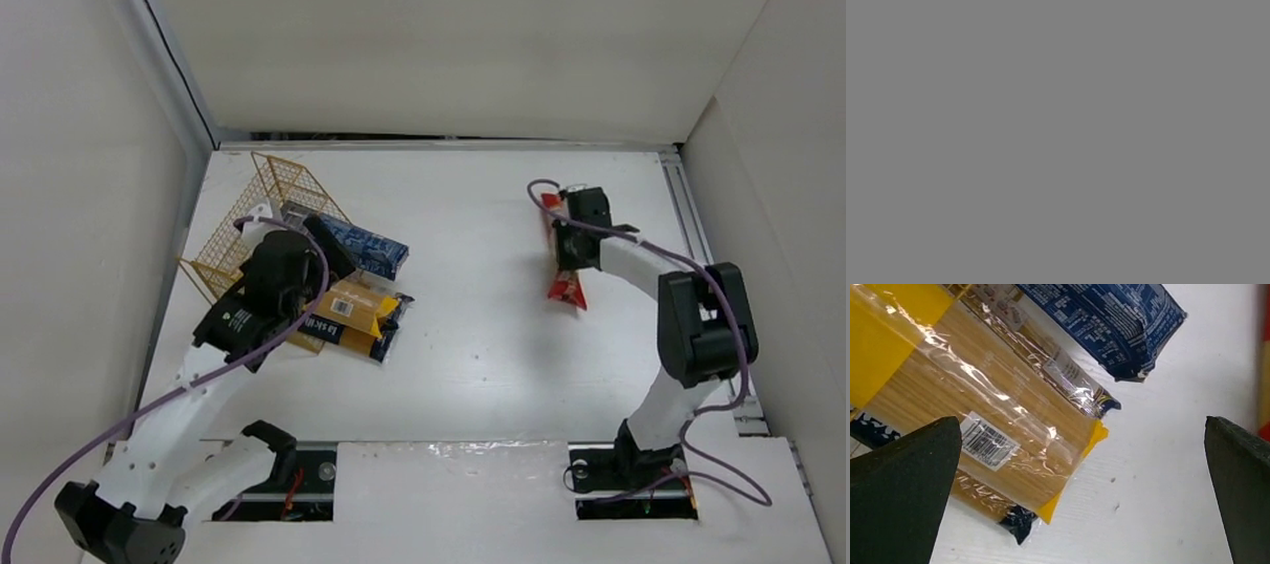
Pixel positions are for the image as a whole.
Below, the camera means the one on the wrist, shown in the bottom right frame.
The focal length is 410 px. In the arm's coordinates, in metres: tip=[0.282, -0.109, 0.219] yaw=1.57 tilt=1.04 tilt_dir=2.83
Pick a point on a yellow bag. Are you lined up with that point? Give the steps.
Yellow bag: at (895, 347)
Spot straight below the gripper: (1000, 419)
Gap right in the image ≈ -0.060 m
Gap up in the image ≈ 0.039 m
Image right, in the arm's axes = (cos(yaw), sin(yaw)) = (cos(1.57), sin(1.57)) = (0.001, 1.000)
Image up, in the arm's axes = (-sin(yaw), cos(yaw)) = (-1.000, 0.001)
Move = gap right * image right + gap up * image up = -0.060 * (0.001, 1.000) + 0.039 * (-1.000, 0.001) = (-0.039, -0.060) m
Goal = tip + move = (0.282, -0.109) + (-0.039, -0.060) = (0.243, -0.169) m
Length of the move = sqrt((-0.039)^2 + (-0.060)^2) = 0.072 m
Lined up (within 0.02 m)? 0.072 >= 0.02, so no
